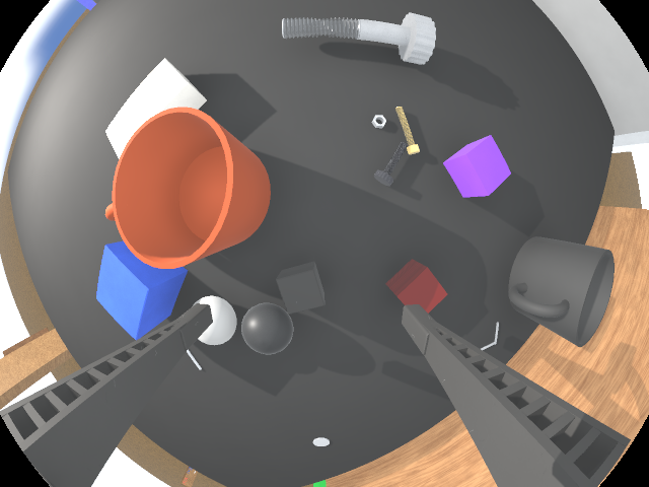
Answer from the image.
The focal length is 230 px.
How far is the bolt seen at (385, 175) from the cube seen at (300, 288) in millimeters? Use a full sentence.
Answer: The direct distance between the bolt seen at (385, 175) and the cube seen at (300, 288) works out to 99 millimeters.
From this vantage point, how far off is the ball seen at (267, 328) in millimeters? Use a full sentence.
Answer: The range from the camera to the ball seen at (267, 328) is 143 millimeters.
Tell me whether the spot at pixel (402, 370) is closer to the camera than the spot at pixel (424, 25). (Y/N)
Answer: N.
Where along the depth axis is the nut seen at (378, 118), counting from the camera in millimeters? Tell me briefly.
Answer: The depth of the nut seen at (378, 118) is 158 millimeters.
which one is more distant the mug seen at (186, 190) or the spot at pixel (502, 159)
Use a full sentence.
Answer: In terms of distance to the camera, between the mug seen at (186, 190) and the spot at pixel (502, 159) the larger belongs to the mug seen at (186, 190).
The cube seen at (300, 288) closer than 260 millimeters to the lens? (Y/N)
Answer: Y.
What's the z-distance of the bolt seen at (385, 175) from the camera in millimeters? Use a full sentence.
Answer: Along the camera's viewing axis, the bolt seen at (385, 175) is 153 millimeters out.
